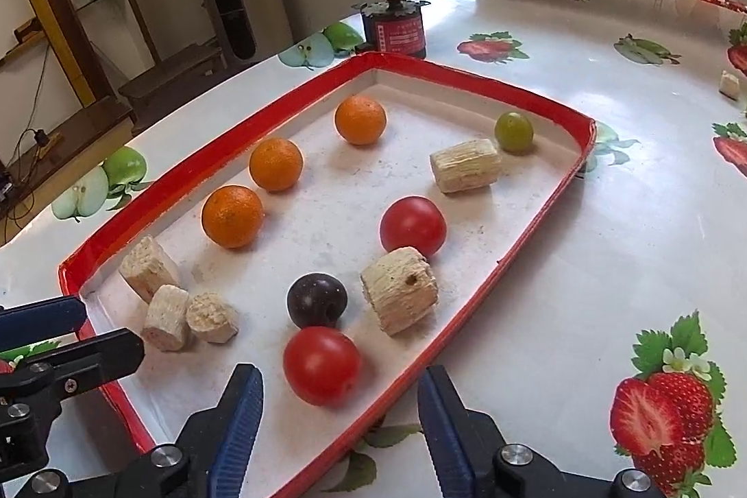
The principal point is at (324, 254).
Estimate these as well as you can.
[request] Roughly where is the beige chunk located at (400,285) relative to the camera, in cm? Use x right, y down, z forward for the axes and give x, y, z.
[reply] (2.5, 0.7, 16.8)
